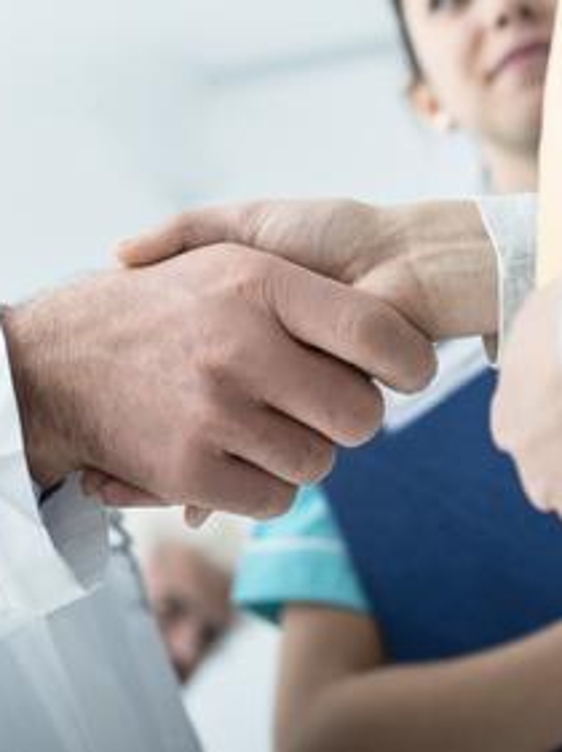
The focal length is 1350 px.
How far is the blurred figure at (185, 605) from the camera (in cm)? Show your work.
Endpoints: (128, 510), (188, 681)
True size ≈ 32.1 cm
Size in the image = √((188 − 128)² + (681 − 510)²) = 181 px
Depth = focal length × true size ÷ size in the image = 1350 × 32.1 ÷ 181 = 239.4 cm
